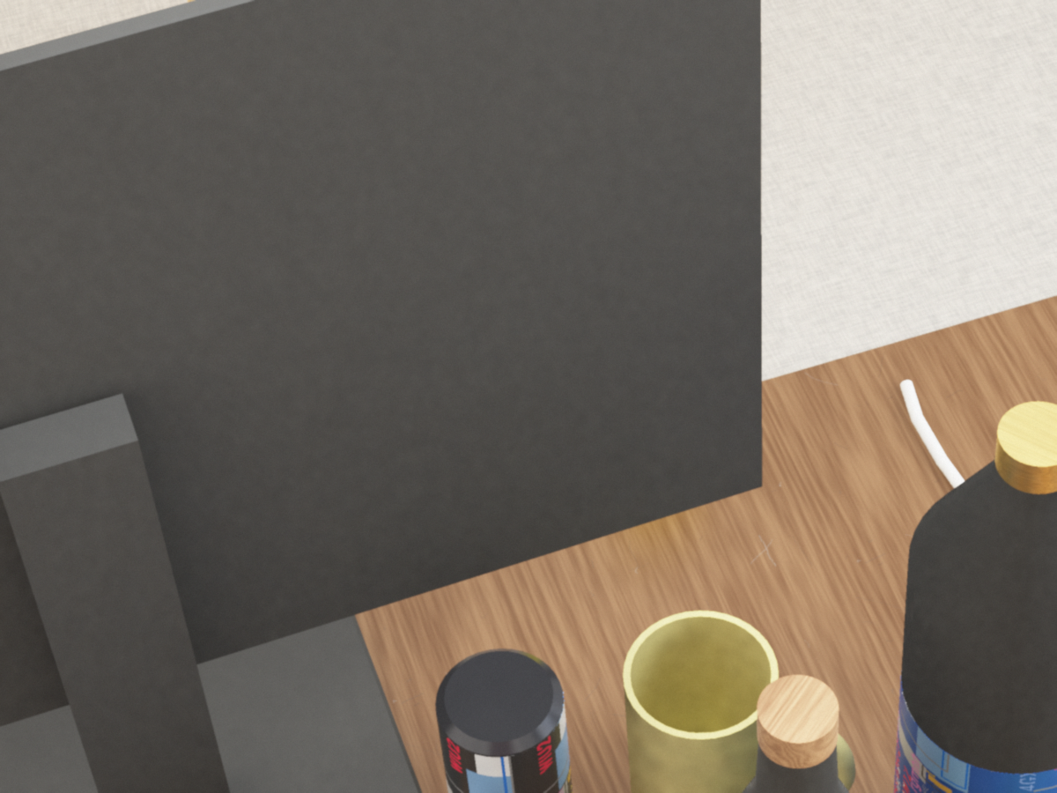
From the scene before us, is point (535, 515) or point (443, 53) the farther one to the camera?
point (535, 515)

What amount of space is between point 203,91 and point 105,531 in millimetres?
204

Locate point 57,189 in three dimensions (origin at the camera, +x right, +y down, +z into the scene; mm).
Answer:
(-168, -73, 1046)

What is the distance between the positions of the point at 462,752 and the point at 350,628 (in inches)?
7.81

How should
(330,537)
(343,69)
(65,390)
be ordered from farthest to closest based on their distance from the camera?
(330,537), (65,390), (343,69)

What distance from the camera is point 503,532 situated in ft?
4.201

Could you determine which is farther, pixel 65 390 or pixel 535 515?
pixel 535 515

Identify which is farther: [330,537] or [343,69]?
[330,537]

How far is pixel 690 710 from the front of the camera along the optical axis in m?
1.330

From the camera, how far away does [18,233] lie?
3.462 ft

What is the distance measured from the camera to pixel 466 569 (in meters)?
1.291

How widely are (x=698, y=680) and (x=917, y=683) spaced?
187 mm

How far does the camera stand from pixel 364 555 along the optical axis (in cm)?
125.9

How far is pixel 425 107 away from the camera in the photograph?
1.077 metres

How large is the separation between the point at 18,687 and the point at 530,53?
0.372 m

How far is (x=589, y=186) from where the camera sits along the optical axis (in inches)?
44.77

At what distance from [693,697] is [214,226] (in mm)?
363

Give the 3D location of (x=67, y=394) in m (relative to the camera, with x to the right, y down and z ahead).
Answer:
(-0.176, -0.001, 1.125)

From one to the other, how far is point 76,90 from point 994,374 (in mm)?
610

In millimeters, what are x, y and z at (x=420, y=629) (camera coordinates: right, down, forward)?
(-51, 111, 1396)

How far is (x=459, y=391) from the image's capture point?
120.1 cm

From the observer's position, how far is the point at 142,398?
1.141m

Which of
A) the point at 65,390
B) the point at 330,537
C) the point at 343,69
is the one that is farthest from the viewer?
the point at 330,537
